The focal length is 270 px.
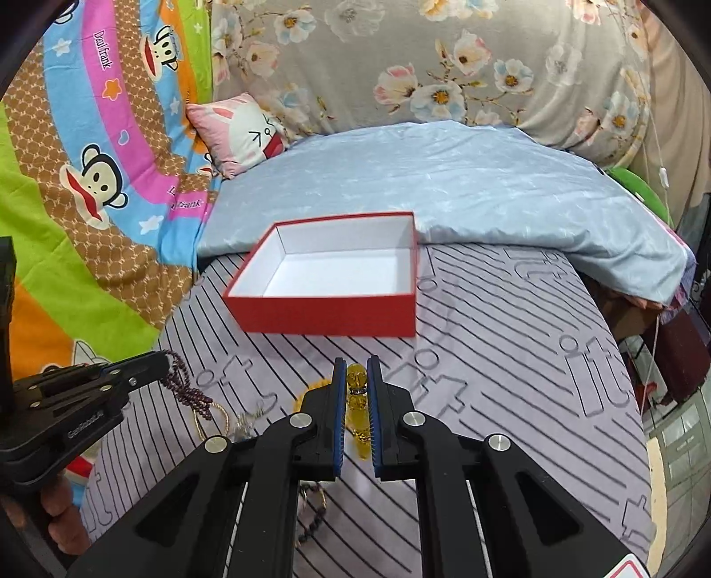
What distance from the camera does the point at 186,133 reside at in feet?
2.28

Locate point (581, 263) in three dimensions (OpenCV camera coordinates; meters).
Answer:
(0.407, -0.064, 0.376)

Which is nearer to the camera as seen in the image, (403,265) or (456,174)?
(403,265)

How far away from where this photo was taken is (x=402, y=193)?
52.0cm

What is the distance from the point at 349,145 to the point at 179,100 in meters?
0.65

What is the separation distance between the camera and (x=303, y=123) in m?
1.00

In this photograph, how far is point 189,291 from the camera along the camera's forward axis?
1.470 feet

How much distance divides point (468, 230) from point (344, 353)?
27.3 centimetres

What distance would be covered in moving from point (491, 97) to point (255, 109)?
3.146ft

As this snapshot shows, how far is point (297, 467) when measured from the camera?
6.1 centimetres

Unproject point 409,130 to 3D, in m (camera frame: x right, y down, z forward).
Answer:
(0.206, -0.655, 0.913)

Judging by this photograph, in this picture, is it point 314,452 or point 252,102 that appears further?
point 252,102

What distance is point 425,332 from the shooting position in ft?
1.01

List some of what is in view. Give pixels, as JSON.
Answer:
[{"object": "dark beaded strand", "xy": [186, 391]}, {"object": "cartoon blanket", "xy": [101, 52]}]

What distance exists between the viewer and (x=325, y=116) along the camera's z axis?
970 mm

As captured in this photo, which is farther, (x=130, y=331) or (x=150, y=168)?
(x=150, y=168)

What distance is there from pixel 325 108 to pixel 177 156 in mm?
630

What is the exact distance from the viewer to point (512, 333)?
28.1cm
